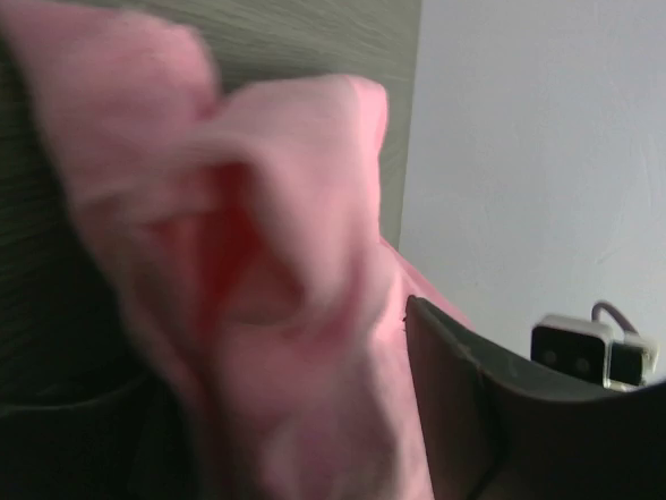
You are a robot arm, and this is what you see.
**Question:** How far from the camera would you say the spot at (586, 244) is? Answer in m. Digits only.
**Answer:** 0.66

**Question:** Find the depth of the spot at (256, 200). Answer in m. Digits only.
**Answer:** 0.10

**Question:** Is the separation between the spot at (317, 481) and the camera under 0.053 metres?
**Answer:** No

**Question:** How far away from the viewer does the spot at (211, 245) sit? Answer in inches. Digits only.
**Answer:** 4

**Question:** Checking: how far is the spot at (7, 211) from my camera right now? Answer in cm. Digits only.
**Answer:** 8

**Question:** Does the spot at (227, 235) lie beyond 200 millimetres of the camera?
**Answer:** No

